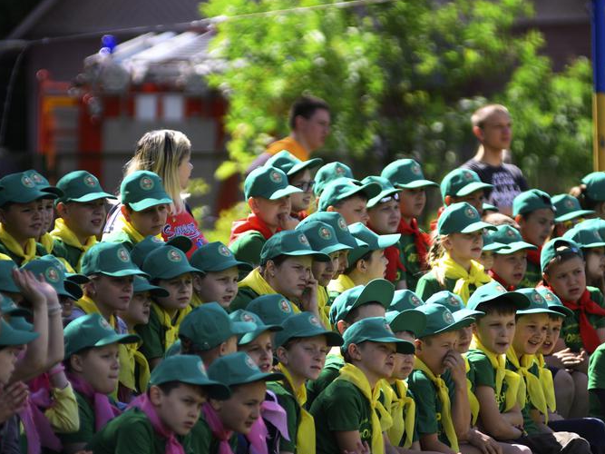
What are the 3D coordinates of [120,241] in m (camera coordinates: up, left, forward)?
(-0.07, 0.87, 15.43)

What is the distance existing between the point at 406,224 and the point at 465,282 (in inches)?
87.0

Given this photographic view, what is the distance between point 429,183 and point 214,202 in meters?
23.8

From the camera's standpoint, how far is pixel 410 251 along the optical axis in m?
19.4

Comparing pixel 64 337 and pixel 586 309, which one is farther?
pixel 586 309

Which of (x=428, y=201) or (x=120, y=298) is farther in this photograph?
(x=428, y=201)

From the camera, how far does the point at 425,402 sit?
1480 centimetres

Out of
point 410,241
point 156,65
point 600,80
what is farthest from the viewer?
point 156,65

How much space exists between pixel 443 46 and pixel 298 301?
23.4 meters

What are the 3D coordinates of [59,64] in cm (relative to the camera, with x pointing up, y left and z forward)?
(310, 466, 6188)

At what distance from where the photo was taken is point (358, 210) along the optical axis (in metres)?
18.3

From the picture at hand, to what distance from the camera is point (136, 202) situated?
52.2 feet

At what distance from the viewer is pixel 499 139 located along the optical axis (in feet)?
69.2

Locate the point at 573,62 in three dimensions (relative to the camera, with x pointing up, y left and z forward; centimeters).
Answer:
(234, -385, 4590)

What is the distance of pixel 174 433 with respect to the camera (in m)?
12.4

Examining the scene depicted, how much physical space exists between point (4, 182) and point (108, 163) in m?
26.6

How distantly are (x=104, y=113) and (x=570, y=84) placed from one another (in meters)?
8.86

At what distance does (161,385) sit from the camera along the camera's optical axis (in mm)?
12315

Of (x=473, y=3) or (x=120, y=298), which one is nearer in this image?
(x=120, y=298)

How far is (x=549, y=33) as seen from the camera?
52915 millimetres

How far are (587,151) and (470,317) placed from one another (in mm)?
23844

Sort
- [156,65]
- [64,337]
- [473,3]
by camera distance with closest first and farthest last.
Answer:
[64,337] < [473,3] < [156,65]

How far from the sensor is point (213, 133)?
4814 centimetres
